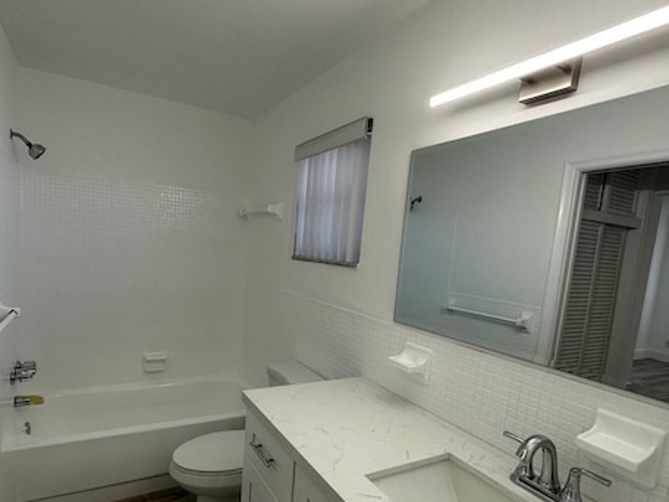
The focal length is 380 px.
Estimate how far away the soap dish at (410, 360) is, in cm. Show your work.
Endpoints: (388, 356), (430, 371)
True size ≈ 15.9 cm
Apparent size = √((430 − 388)² + (371 − 356)²) = 45 px
Distance from the camera = focal length × true size / apparent size = 380 × 15.9 / 45 = 134.3 cm
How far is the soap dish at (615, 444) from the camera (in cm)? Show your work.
Endpoints: (576, 436), (661, 466)
True size ≈ 19.8 cm
Apparent size = √((661 − 576)² + (466 − 436)²) = 90 px
Distance from the camera = focal length × true size / apparent size = 380 × 19.8 / 90 = 83.6 cm
